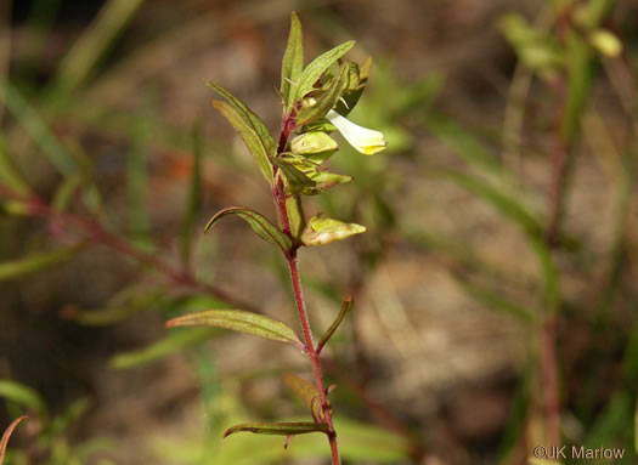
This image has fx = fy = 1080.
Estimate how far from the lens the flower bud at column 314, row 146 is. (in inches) About 6 in
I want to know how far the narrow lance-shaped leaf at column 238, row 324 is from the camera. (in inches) About 7 in
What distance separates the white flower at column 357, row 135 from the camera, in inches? About 7 in
